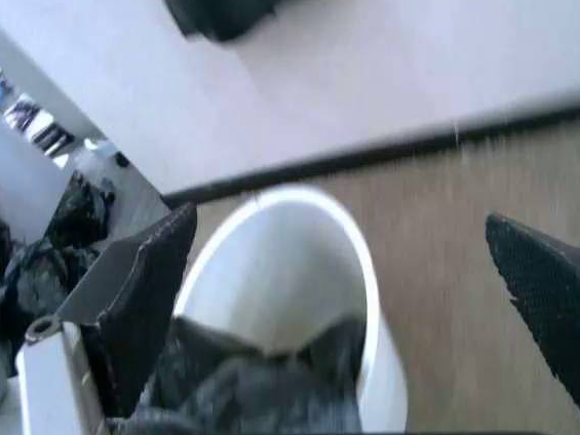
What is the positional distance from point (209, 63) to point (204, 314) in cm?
35.7

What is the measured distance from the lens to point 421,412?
18.47 inches

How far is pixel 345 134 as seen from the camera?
0.69 metres

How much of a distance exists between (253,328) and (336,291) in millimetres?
129

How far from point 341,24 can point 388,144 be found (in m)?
0.23

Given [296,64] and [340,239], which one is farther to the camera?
[296,64]

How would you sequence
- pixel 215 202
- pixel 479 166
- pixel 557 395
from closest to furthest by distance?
pixel 557 395, pixel 479 166, pixel 215 202

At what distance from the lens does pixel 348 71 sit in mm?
579

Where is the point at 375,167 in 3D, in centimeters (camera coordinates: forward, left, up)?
(68.3, -17.5, 7.7)

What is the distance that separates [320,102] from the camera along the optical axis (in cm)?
63.7

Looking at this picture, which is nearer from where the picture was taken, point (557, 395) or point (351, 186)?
point (557, 395)

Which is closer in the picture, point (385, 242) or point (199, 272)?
point (199, 272)

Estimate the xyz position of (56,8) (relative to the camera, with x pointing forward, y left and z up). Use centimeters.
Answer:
(58.7, 40.8, 27.5)

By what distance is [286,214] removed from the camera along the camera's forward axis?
0.43 meters

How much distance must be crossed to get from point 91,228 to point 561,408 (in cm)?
122.5

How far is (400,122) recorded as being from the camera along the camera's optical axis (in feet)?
2.09

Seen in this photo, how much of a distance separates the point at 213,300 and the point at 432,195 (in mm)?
404

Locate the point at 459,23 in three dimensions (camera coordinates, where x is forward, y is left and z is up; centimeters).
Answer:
(48.6, -25.3, 21.8)

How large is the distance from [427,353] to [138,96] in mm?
665

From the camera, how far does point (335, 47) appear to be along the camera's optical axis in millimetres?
551

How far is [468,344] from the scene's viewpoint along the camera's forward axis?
47.3 centimetres

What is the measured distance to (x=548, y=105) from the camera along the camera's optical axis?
1.776 feet

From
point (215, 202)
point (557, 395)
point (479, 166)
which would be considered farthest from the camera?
point (215, 202)
